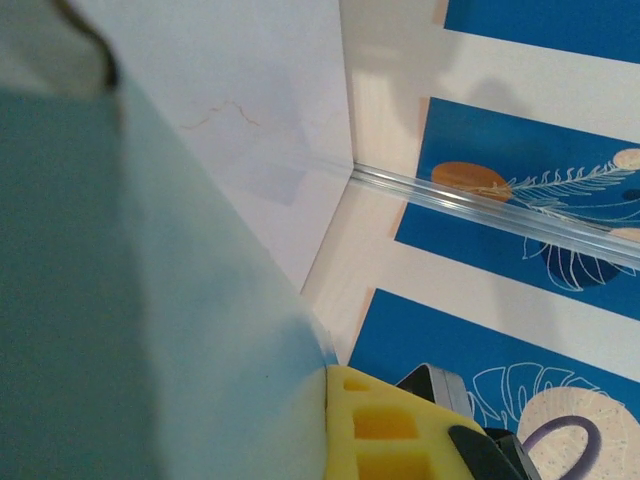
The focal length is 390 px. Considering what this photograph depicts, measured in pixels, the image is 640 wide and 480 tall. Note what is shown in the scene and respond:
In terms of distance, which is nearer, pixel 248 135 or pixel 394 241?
pixel 248 135

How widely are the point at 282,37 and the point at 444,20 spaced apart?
23.4cm

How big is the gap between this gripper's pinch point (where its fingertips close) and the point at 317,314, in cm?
71.3

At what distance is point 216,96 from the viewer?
1.028 feet

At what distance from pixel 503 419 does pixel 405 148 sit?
1.730 ft

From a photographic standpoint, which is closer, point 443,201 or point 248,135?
point 248,135

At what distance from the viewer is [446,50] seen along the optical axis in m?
0.529

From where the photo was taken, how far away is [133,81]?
0.235 m

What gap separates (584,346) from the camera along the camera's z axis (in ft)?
2.370

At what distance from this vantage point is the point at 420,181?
2.773ft

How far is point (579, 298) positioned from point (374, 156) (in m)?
0.489

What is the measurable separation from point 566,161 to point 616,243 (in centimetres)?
25.8

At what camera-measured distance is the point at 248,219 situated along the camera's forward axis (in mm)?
437

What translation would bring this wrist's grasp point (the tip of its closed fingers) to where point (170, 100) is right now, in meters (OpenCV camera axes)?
(-0.104, -0.130, 0.174)

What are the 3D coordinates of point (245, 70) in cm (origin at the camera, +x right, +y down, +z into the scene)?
(-6.5, -14.7, 34.0)

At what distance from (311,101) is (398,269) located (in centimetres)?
43.0

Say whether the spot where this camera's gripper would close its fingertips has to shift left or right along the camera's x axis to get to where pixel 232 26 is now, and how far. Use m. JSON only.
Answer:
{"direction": "left", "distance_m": 0.070}

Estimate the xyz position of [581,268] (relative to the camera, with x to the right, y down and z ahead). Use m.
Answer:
(0.517, 0.058, 0.772)

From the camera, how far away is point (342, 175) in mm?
761

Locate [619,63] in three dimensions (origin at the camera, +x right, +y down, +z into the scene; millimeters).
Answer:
(350, -206, 456)

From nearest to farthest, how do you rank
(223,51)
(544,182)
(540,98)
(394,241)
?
(223,51), (540,98), (544,182), (394,241)

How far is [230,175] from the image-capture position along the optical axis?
372 millimetres

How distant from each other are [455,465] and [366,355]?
73.5cm

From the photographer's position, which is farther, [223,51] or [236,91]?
[236,91]

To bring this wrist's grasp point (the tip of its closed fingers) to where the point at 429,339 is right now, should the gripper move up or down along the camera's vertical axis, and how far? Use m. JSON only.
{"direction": "down", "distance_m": 0.159}

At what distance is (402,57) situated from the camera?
1.855ft

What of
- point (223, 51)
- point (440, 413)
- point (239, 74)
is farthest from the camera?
point (239, 74)
